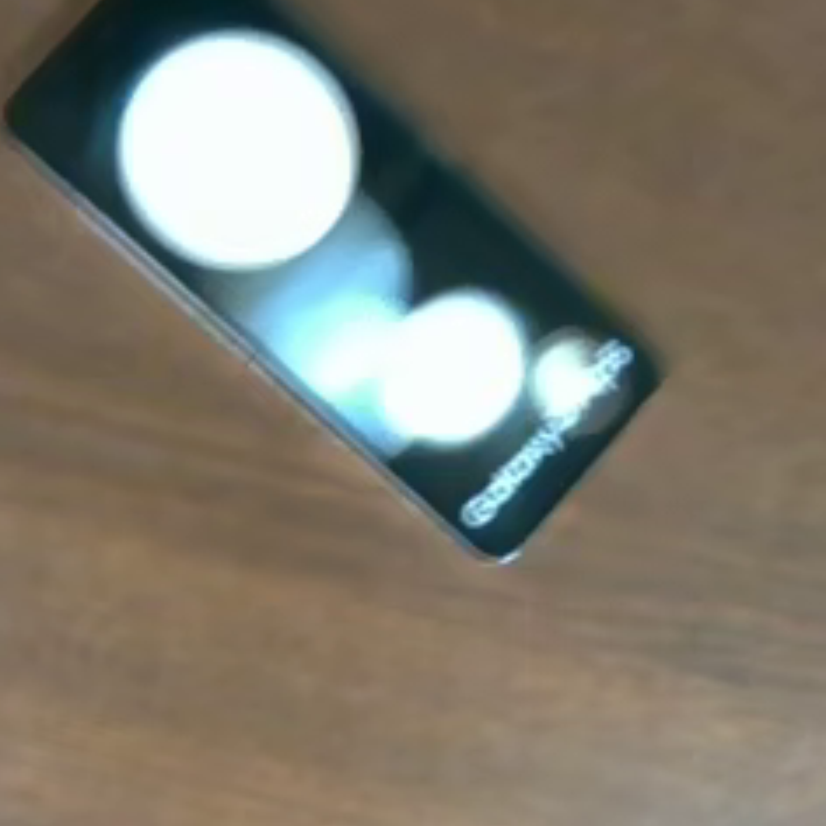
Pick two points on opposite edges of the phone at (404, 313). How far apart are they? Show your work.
Physical size ≈ 16.4 cm
Endpoints: (86, 19), (579, 476)
Apparent size = √((579 - 86)² + (476 - 19)²) = 672 px
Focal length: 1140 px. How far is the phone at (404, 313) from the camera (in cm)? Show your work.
Depth = focal length × physical size / apparent size = 1140 × 16.4 / 672 = 27.8 cm
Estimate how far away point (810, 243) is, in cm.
30.8
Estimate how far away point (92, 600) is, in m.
0.285
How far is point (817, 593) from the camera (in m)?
0.314
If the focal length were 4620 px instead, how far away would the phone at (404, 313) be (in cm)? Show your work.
Depth = focal length × physical size / apparent size = 4620 × 16.4 / 672 = 112.8 cm
